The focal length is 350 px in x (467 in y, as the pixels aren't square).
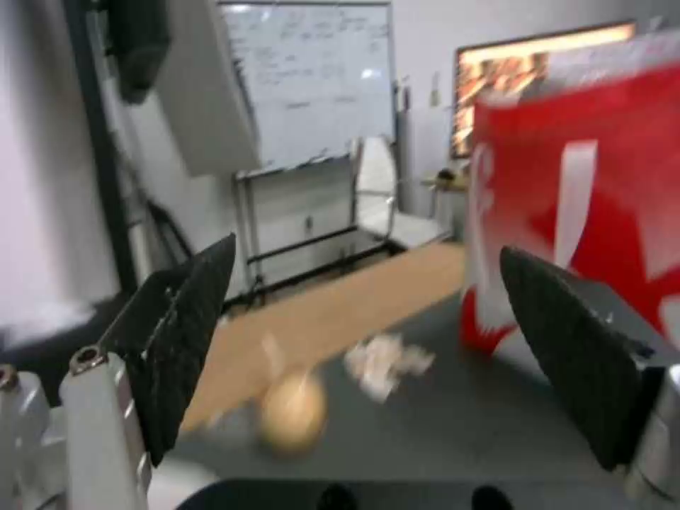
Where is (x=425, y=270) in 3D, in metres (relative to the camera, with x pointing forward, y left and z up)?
(0.846, -0.211, -0.029)

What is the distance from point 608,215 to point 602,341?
0.982ft

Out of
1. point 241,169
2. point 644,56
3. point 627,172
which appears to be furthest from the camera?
point 241,169

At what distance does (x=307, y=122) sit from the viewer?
9.941 ft

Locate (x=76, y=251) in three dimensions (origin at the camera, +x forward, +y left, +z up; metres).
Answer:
(0.708, 0.547, 0.005)

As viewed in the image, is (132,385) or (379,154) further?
(379,154)

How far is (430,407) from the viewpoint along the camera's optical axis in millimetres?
447

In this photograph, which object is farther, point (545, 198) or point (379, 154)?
point (379, 154)

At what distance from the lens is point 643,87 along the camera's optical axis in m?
0.283

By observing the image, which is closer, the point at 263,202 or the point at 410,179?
the point at 263,202

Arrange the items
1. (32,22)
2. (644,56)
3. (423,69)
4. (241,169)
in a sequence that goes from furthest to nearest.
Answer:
(423,69) > (241,169) > (32,22) > (644,56)

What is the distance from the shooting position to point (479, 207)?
1.379 ft

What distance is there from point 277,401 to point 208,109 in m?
1.477

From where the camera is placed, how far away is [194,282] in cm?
9.6

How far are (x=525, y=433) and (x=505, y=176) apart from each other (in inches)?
8.80

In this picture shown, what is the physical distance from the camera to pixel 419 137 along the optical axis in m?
3.648

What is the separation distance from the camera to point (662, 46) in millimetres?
482

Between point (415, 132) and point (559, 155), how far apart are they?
347.0 centimetres

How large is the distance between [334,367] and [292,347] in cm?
10.1

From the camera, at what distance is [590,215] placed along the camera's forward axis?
12.43 inches

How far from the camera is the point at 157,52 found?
59.4 centimetres

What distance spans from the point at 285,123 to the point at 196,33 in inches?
58.90

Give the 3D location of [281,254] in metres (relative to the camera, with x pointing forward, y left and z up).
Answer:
(3.156, 0.528, 0.003)
